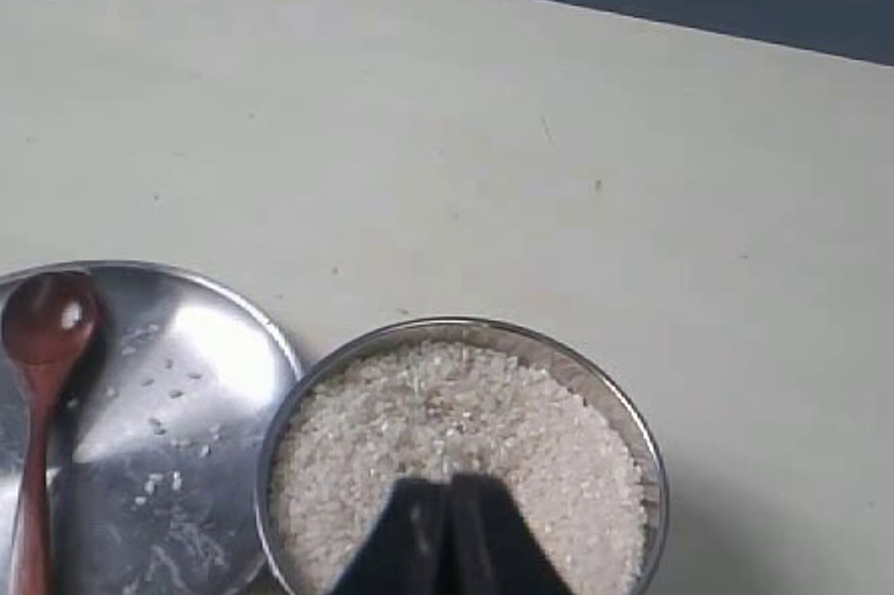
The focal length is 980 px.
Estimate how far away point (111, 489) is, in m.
0.393
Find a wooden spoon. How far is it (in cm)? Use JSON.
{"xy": [51, 309], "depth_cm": 43.8}
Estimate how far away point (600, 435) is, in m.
0.362
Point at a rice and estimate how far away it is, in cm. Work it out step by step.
Location: (433, 409)
Edge pixels: (276, 459), (641, 491)
Apparent size = sqrt((641 - 276)**2 + (491 - 459)**2) = 366 px
Physical size ~ 12.6 cm
Distance = focal length * physical size / apparent size = 980 * 12.6 / 366 = 33.7 cm
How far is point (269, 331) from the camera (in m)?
0.433
